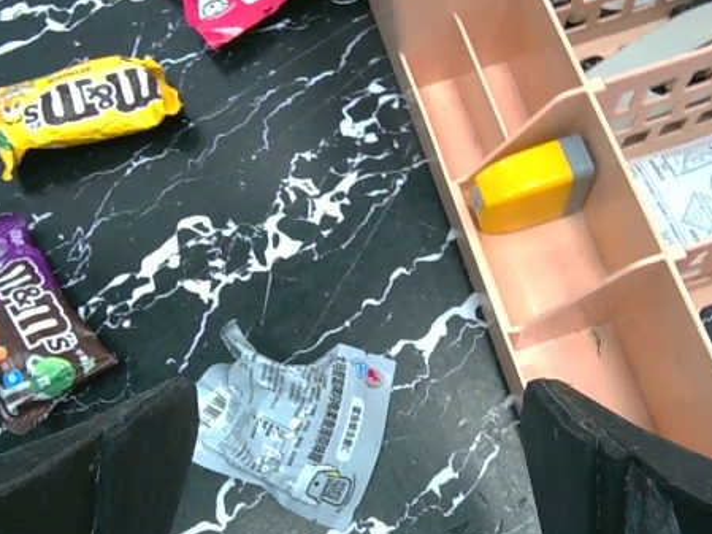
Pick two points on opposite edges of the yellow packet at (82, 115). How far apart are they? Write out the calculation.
Physical size: about 4.6 cm
Endpoints: (65, 69), (92, 141)
Size in pixels = sqrt((92 - 65)^2 + (141 - 69)^2) = 77 px
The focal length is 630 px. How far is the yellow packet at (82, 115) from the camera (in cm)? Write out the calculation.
Depth = focal length * physical size / size in pixels = 630 * 4.6 / 77 = 37.6 cm
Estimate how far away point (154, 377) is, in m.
0.34
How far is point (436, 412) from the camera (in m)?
0.32
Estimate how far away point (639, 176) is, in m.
0.33
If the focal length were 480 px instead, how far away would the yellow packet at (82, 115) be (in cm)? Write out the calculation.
Depth = focal length * physical size / size in pixels = 480 * 4.6 / 77 = 28.7 cm
